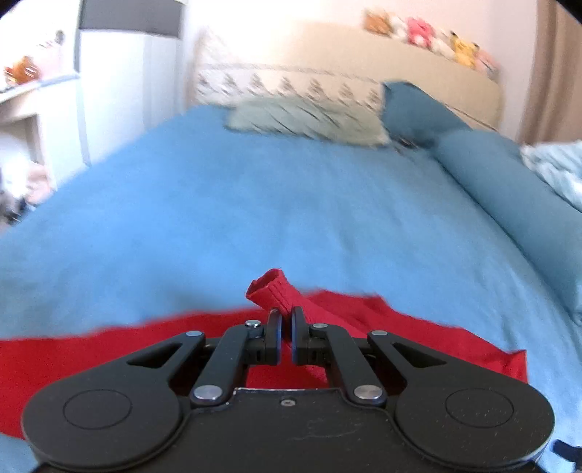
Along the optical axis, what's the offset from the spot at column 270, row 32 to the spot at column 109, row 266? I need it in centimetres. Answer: -69.3 centimetres
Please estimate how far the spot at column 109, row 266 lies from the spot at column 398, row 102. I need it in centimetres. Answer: 131.4 centimetres
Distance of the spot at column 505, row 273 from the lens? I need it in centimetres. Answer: 42.4 centimetres
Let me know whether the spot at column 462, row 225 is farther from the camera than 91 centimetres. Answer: No
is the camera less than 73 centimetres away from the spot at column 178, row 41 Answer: No
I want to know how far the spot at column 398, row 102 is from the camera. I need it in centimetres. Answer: 108.0 centimetres
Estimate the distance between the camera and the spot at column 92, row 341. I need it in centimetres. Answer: 23.1 centimetres
